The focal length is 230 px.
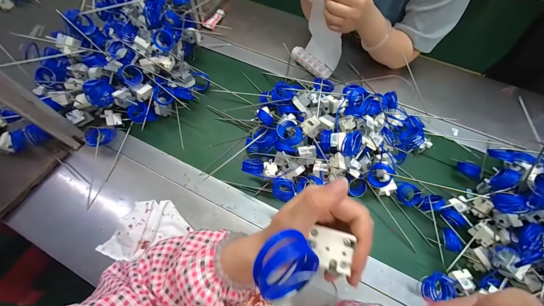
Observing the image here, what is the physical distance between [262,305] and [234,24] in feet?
2.478

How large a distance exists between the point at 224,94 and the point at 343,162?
380mm

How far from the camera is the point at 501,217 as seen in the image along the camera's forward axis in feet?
1.402

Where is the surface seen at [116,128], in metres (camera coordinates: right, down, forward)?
(-0.362, -0.057, 0.542)

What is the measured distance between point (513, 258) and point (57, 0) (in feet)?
4.496

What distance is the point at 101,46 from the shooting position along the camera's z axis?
516 millimetres

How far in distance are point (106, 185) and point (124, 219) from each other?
0.106 m

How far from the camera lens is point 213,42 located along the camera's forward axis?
2.274ft

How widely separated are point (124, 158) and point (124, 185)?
64 mm

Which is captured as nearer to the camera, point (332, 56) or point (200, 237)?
point (200, 237)

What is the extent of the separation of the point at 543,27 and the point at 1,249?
5.710ft

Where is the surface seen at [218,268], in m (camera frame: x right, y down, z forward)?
(-0.052, 0.113, 0.228)

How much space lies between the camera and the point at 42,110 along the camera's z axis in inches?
17.38

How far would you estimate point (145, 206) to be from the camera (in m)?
0.455

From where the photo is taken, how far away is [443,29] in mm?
541

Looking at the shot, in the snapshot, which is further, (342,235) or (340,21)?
(340,21)

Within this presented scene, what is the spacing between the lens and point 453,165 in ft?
1.715

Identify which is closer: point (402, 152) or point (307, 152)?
point (307, 152)

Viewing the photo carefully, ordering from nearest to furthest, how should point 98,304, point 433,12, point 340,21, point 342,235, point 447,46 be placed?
point 342,235 → point 98,304 → point 340,21 → point 433,12 → point 447,46

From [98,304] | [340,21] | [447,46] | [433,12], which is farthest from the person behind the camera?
[447,46]

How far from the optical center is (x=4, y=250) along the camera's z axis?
76.1cm

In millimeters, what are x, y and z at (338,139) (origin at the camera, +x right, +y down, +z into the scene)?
(128, -27, 452)

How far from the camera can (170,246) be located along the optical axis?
289mm
